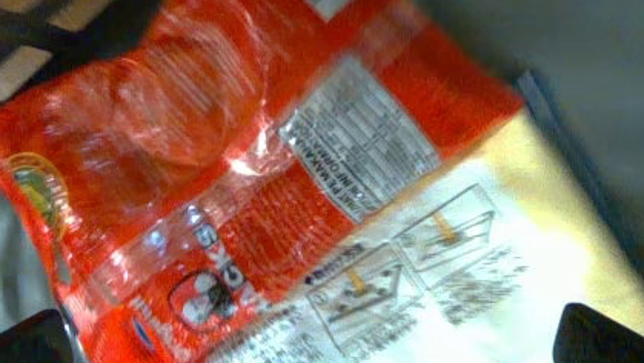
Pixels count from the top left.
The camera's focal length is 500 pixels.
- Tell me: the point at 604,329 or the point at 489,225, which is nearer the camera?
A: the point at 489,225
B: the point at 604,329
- B
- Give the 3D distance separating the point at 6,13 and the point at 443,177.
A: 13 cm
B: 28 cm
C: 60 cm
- A
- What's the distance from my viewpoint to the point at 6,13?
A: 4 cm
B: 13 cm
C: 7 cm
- B
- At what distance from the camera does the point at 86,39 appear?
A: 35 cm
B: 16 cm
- B
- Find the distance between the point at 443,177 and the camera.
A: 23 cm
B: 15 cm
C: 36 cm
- B
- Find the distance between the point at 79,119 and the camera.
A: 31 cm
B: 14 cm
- B
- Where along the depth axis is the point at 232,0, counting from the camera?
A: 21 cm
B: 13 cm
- B
